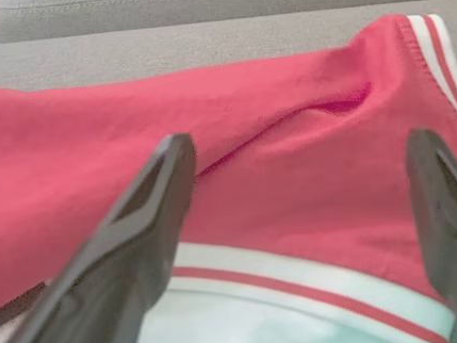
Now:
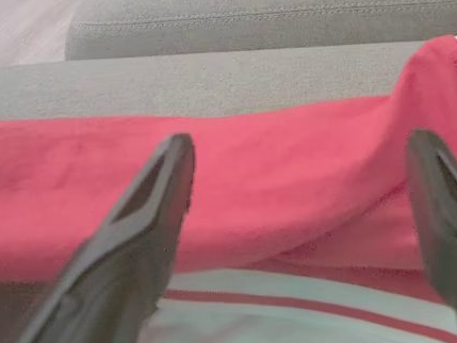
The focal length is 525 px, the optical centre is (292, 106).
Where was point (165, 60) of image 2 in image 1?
[81, 38]
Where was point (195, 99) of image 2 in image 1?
[108, 75]
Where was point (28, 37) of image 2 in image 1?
out of view
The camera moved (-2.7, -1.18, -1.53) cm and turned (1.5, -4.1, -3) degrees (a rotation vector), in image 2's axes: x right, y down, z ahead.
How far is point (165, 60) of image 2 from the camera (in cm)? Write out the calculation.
Same point in image 1: (81, 38)
Lens distortion: small
Without the rotation = (81, 38) rotated by (-1.5, 4.1, 3) degrees = (127, 44)
Parallax in x = 127 - 165 = -38 px
Pixels from centre = 127 - 292 = -165 px
Depth = (focal length · move right - pixels from centre · move ahead) / parallax = (525 · (-2.7) - (-165) · (-1.53)) / (-38) = (-1417.5 - 252.45) / (-38) = -1669.95 / (-38) = 43.9 cm
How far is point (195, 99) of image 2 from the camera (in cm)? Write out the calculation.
Same point in image 1: (108, 75)
Lens distortion: small
Without the rotation = (108, 75) rotated by (-1.5, 4.1, 3) degrees = (151, 81)
Parallax in x = 151 - 195 = -44 px
Pixels from centre = 151 - 292 = -141 px
Depth = (focal length · move right - pixels from centre · move ahead) / parallax = (525 · (-2.7) - (-141) · (-1.53)) / (-44) = (-1417.5 - 215.73) / (-44) = -1633.23 / (-44) = 37.1 cm
